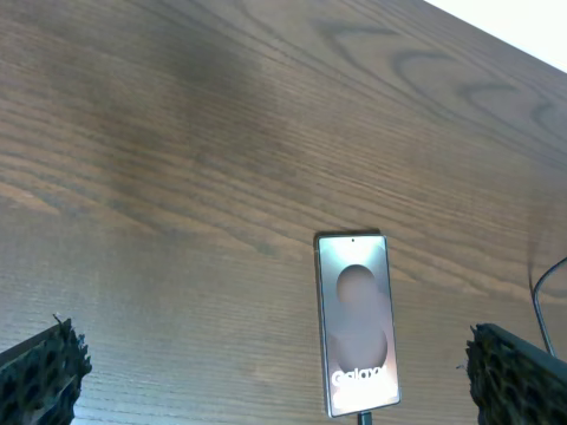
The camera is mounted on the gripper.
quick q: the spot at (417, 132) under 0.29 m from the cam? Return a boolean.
False
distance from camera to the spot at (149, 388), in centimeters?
About 28.8 cm
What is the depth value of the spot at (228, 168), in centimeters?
About 34.3 cm
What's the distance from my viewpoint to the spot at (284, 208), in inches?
About 14.1 in
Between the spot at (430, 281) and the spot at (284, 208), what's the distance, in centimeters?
About 18.5 cm
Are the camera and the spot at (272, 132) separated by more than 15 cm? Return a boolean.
True
